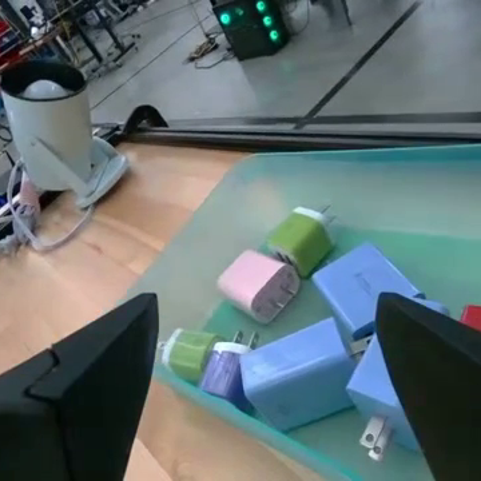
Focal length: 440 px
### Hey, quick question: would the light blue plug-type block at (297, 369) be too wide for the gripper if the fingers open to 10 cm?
no

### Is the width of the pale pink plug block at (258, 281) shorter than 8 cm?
yes

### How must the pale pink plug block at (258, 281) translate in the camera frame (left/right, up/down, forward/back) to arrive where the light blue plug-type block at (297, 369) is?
right: 1.4 cm, down: 3.5 cm and back: 7.7 cm

